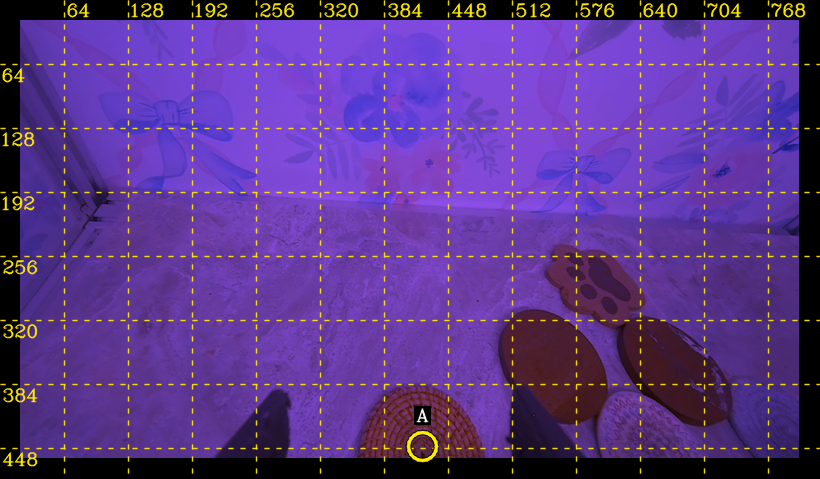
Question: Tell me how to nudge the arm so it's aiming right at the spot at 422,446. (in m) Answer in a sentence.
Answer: For the TCP to aim directly at the spot at 422,446, the required in-plane correction is 0.026 metres to the right and 0.195 metres down.

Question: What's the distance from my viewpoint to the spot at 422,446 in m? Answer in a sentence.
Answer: The photo places the spot at 422,446 at a depth of 0.276 metres.

